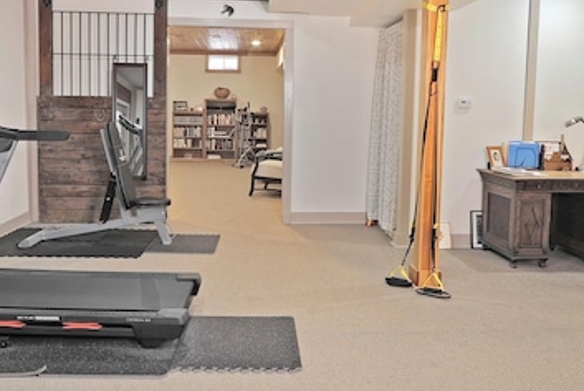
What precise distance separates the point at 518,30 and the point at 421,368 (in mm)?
3558

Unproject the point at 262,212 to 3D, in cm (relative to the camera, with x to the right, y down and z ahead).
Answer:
(-39, 20, 620)

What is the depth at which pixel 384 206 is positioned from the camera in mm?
5132

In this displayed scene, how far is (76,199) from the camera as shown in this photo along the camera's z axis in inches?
210

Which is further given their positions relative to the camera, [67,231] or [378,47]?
[378,47]

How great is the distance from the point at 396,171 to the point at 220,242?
1884mm

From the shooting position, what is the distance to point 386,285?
375 cm

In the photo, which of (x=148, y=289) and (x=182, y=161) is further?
(x=182, y=161)

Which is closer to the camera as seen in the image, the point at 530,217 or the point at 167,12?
the point at 530,217

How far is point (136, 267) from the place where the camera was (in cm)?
404

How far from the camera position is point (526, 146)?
4.53 m

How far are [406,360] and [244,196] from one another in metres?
4.92

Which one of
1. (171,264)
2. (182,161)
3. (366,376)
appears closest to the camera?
(366,376)

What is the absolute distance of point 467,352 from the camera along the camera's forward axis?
2764 millimetres

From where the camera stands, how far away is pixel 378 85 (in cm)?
531

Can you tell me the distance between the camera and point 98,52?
5212mm

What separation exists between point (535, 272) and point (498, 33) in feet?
7.34

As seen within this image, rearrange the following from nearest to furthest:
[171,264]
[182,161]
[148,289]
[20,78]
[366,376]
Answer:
[366,376] → [148,289] → [171,264] → [20,78] → [182,161]

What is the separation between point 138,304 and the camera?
108 inches

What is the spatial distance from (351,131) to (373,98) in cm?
45

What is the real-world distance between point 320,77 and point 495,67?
183cm

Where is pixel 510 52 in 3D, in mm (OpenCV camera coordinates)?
(2129, -1413, 4627)

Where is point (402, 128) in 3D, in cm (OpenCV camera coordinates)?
(106, -66, 459)
